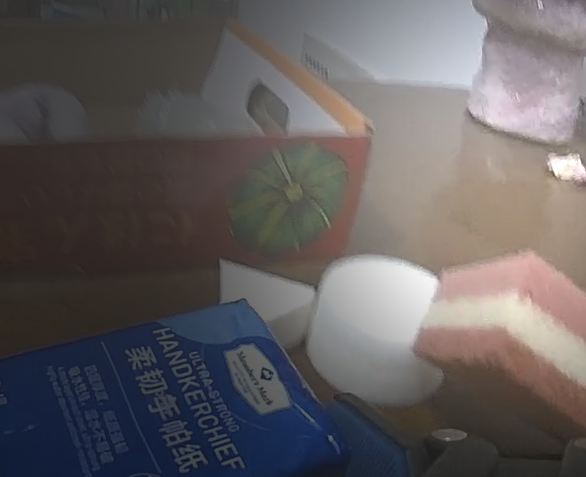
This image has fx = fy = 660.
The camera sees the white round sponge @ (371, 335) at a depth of 9.5 in.
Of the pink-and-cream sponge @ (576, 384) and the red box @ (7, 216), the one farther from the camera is the red box.
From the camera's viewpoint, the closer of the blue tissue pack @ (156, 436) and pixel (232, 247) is the blue tissue pack @ (156, 436).
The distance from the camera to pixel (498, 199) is 17.5 in.
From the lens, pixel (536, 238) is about 15.9 in away.
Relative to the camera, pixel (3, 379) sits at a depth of 5.1 in.
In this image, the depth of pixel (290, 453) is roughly 5.0 in.
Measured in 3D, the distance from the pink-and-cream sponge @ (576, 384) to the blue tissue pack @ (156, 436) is 4.6 in.
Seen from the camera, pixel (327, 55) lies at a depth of 56.4 in.
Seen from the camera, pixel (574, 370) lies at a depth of 6.7 in.
